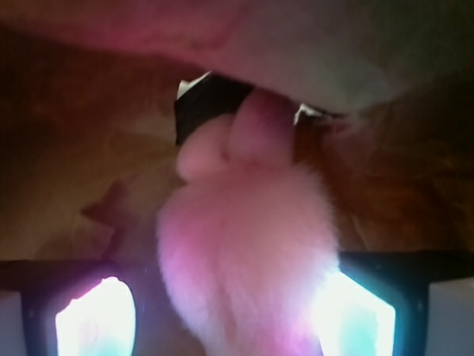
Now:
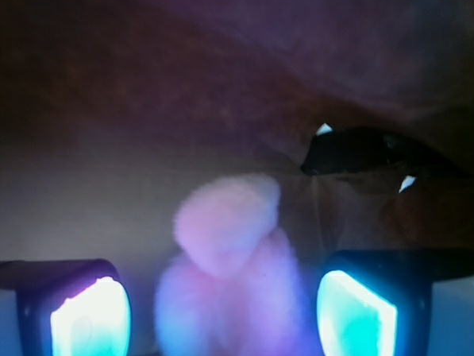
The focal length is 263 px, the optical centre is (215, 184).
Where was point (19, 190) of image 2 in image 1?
out of view
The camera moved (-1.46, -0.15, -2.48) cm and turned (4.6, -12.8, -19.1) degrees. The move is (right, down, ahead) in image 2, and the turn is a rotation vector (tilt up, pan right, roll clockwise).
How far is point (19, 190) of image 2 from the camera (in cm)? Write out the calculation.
Match in image 1: out of view, so can't triangulate
Estimated depth ≈ 8.2 cm
